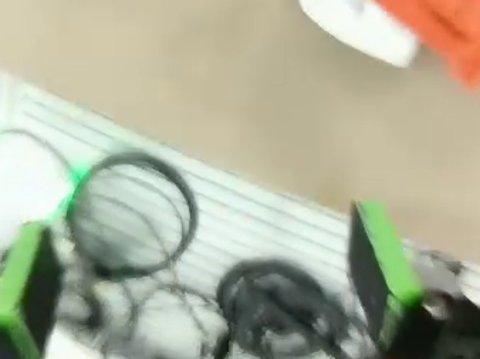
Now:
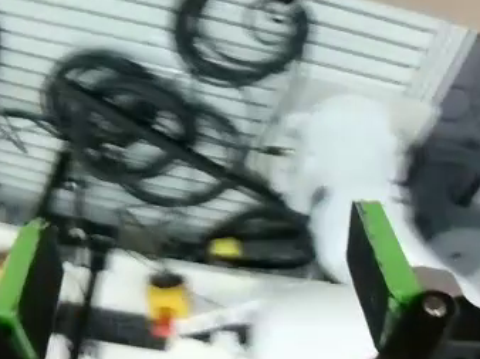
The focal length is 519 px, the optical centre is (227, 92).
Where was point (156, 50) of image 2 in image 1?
[330, 269]
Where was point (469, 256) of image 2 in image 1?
out of view
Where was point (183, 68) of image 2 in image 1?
[349, 284]
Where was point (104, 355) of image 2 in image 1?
out of view
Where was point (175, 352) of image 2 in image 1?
out of view
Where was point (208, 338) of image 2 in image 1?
out of view
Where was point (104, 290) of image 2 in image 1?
out of view
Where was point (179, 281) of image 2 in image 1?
out of view
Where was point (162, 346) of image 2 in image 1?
out of view
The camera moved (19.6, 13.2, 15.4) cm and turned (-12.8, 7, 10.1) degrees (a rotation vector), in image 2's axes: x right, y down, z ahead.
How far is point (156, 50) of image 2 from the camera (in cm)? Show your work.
Match in image 1: (330, 269)
Lens distortion: too large to triangulate
Depth: about 69.8 cm
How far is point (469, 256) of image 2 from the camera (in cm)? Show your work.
Match in image 1: out of view, so can't triangulate
Depth: about 149.5 cm
